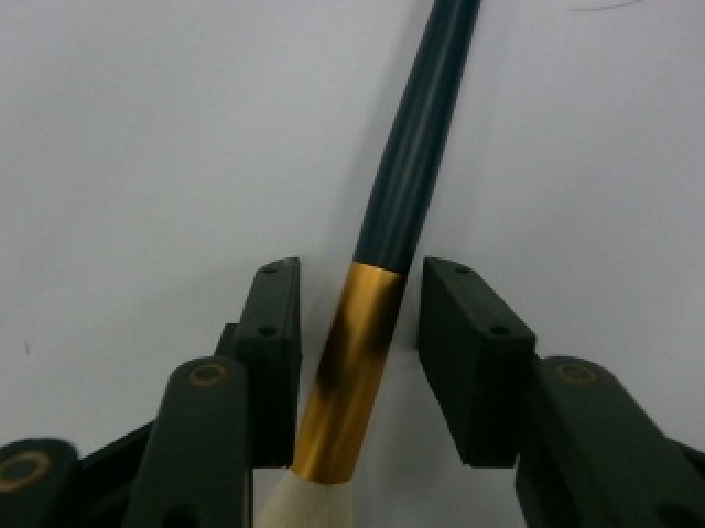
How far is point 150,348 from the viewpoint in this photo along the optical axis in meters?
0.11

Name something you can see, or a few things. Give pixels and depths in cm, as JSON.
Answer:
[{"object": "brush", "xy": [406, 155], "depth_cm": 9.1}]

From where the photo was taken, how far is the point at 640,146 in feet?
0.37

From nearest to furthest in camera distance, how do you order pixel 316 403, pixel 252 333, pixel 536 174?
pixel 252 333 → pixel 316 403 → pixel 536 174

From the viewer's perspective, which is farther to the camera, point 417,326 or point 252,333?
point 417,326

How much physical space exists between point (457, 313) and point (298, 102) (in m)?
0.06

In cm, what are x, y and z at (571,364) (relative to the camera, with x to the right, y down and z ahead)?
(3.1, 1.4, 7.0)

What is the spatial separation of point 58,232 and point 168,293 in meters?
0.03

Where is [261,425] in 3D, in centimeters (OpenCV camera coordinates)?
(-1.4, 2.4, 7.0)

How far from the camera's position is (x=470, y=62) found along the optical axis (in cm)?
11.0

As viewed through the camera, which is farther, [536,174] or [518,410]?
[536,174]

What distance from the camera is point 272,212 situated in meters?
0.11

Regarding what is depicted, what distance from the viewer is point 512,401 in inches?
2.84

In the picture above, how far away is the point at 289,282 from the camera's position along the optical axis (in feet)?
0.27

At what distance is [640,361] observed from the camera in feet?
0.38

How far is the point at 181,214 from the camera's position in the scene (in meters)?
0.11

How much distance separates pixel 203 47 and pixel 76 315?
6.8 centimetres

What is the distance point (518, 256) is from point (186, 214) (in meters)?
0.08
